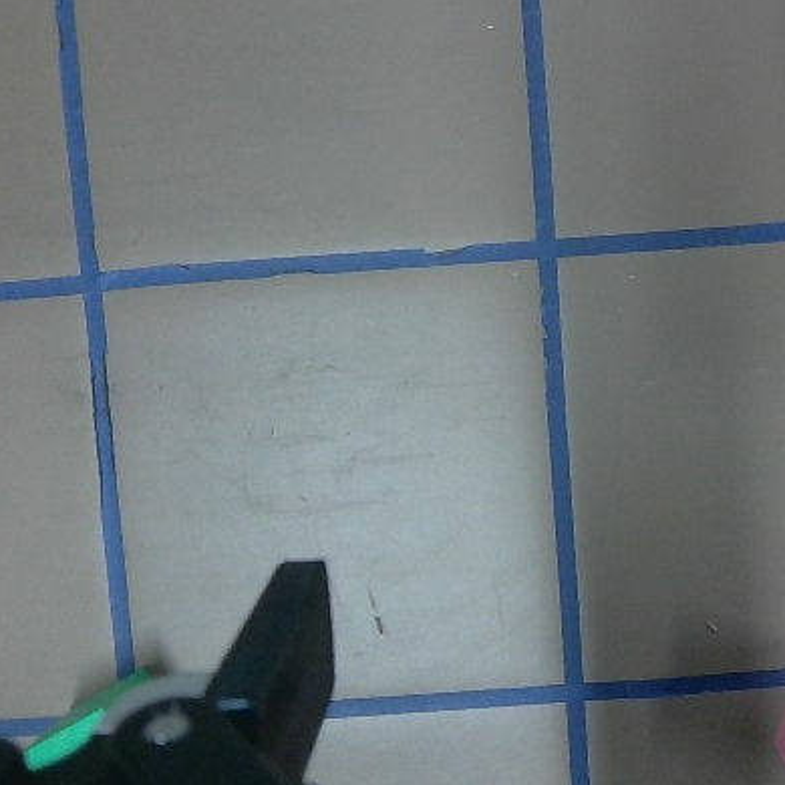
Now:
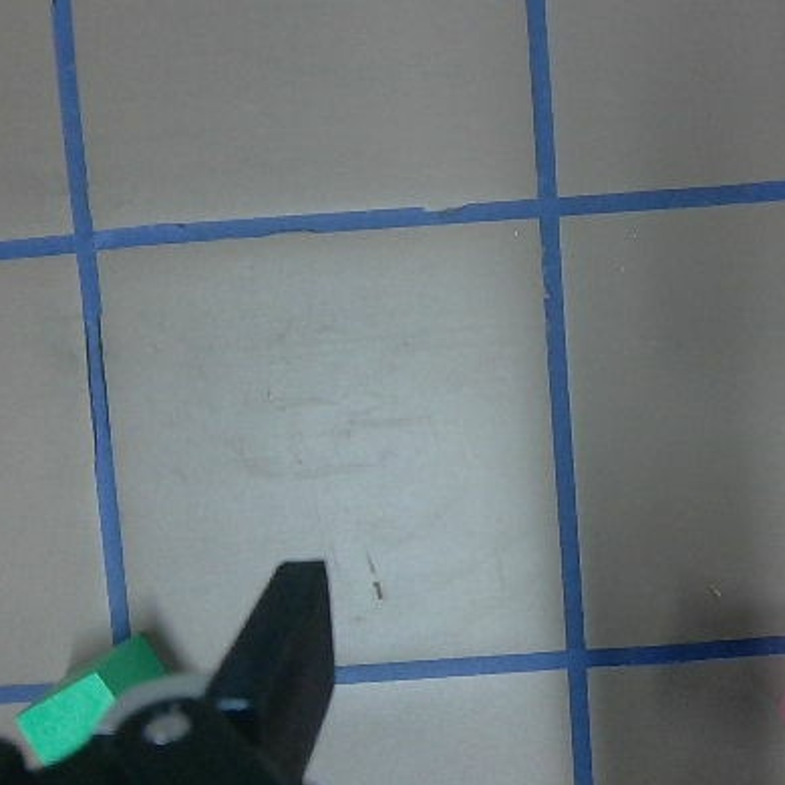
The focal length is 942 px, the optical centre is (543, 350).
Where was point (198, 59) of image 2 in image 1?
[203, 104]
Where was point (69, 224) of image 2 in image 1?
[76, 265]
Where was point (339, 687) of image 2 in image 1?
[338, 718]
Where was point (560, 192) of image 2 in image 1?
[558, 234]
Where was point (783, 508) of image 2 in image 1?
[778, 543]
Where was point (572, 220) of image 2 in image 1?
[570, 261]
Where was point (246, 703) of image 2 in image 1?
on the gripper
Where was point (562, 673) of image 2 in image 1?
[560, 706]
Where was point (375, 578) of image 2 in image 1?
[376, 613]
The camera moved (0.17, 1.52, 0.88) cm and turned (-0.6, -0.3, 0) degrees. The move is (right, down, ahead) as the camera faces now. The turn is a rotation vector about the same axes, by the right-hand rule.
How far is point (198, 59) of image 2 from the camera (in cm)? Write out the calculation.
Match in image 1: (203, 104)
Lens distortion: small
With the camera's turn undone = (203, 104) rotated by (0.6, 0.3, 0) degrees = (208, 94)
Disparity in y = 94 − 59 = 35 px
Pixels from centre = 94 − 350 = -256 px
Depth = (focal length × move down − pixels from centre × move ahead) / disparity = (942 × 1.52 − (-256) × 0.88) / 35 = (1431.84 − (-225.28)) / 35 = 1657.12 / 35 = 47.3 cm
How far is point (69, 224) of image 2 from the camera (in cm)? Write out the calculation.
Match in image 1: (76, 265)
Lens distortion: small
With the camera's turn undone = (76, 265) rotated by (0.6, 0.3, 0) degrees = (82, 255)
Disparity in y = 255 − 224 = 31 px
Pixels from centre = 255 − 350 = -95 px
Depth = (focal length × move down − pixels from centre × move ahead) / disparity = (942 × 1.52 − (-95) × 0.88) / 31 = (1431.84 − (-83.6)) / 31 = 1515.44 / 31 = 48.9 cm
